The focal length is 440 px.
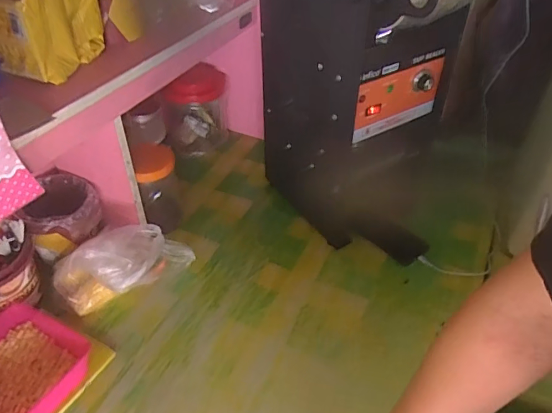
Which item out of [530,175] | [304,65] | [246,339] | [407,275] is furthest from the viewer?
[530,175]

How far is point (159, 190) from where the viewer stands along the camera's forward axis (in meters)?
0.824

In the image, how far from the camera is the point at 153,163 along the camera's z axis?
0.776 meters

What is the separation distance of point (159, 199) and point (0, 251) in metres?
0.260

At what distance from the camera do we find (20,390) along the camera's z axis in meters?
0.613

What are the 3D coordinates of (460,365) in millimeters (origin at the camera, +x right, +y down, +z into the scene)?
(147, 127, 350)

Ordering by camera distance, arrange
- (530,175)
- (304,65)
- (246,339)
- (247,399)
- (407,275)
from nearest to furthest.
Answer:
(247,399), (246,339), (407,275), (304,65), (530,175)

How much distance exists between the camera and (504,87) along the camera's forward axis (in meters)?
1.030

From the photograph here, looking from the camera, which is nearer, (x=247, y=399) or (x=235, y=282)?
(x=247, y=399)

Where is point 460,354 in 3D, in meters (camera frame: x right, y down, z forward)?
(0.147, 0.118, 0.350)

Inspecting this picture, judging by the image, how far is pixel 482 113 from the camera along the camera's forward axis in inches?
41.19

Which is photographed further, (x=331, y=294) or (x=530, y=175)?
(x=530, y=175)

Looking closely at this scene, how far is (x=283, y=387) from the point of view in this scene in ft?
2.068

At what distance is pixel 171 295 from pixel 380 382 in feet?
1.169

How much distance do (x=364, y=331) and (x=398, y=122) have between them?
0.345 meters

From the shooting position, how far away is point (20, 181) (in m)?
0.488

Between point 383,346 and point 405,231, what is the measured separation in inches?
10.16

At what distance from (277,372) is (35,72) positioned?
0.535 metres

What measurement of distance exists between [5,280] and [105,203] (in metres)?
0.215

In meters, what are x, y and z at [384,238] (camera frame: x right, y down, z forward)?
(0.212, 0.063, 0.850)

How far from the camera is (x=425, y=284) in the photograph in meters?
0.747

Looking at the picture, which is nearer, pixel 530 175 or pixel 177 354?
pixel 177 354

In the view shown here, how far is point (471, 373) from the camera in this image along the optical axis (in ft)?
1.136
